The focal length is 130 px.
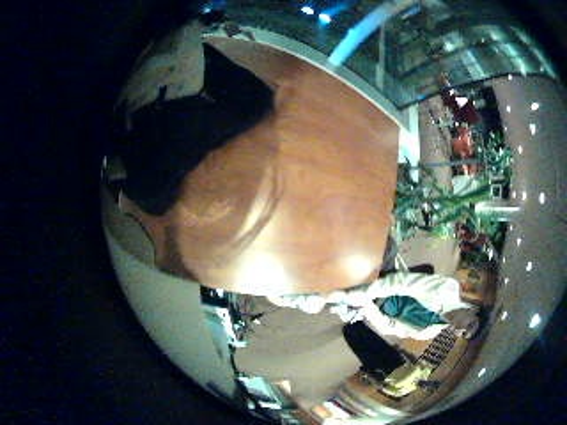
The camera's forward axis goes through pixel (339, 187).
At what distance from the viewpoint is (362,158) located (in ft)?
1.249

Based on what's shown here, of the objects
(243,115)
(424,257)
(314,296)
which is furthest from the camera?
(424,257)

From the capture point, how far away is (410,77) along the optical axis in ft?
2.245

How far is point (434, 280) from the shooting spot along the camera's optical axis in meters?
0.474

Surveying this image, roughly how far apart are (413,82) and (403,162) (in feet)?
2.051

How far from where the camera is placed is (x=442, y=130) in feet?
10.031

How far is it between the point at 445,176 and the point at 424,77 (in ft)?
10.390

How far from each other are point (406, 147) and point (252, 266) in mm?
1145

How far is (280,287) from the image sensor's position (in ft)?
0.796

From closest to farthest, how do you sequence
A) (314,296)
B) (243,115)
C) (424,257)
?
(243,115), (314,296), (424,257)

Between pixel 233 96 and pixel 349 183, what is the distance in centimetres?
34.4

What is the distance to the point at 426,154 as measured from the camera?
2.368 m

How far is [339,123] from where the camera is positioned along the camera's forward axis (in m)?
0.341

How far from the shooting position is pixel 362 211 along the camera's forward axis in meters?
0.375

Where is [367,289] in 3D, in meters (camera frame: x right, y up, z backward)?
(0.128, -0.473, -0.511)

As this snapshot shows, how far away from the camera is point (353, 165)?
0.362 m

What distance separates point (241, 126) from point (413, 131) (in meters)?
1.288

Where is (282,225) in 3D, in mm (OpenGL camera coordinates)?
(-120, -81, -259)

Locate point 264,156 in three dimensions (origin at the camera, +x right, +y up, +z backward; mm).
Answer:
(-152, 62, -243)

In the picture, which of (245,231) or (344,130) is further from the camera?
(344,130)

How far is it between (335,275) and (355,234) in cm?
12.6

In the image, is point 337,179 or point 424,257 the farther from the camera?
point 424,257

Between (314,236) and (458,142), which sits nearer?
(314,236)
